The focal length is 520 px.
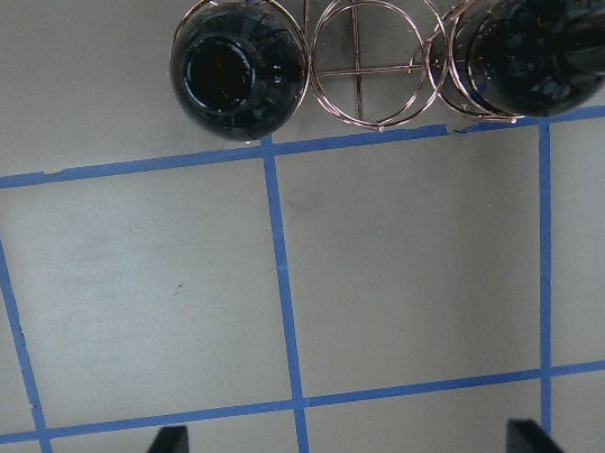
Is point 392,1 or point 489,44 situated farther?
point 392,1

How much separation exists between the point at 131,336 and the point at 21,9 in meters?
0.287

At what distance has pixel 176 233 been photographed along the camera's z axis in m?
0.455

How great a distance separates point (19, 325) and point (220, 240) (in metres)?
0.199

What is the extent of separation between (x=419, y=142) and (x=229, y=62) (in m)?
0.289

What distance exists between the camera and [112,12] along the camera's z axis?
16.45 inches

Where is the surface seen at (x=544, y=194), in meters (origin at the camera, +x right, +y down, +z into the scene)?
(0.214, -0.028, 0.455)

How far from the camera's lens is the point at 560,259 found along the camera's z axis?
46.7 centimetres

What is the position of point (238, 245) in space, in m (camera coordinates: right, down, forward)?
(-0.056, 0.016, 0.458)

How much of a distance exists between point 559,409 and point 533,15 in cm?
39.2

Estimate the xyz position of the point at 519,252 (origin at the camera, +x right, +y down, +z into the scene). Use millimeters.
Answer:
(195, 24, 465)

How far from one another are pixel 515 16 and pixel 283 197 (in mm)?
235

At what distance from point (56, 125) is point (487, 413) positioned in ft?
1.543

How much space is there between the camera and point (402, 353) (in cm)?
48.2

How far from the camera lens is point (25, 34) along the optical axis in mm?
420

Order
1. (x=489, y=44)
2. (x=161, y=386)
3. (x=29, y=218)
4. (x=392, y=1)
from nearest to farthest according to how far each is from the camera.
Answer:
(x=489, y=44), (x=392, y=1), (x=29, y=218), (x=161, y=386)

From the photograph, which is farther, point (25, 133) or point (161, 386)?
point (161, 386)

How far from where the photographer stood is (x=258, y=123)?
10.69 inches

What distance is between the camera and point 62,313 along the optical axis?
0.467 meters

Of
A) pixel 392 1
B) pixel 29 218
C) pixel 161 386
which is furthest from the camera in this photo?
pixel 161 386

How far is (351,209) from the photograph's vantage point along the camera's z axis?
0.454 meters

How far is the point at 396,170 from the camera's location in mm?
448

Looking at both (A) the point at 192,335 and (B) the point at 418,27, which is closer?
(B) the point at 418,27
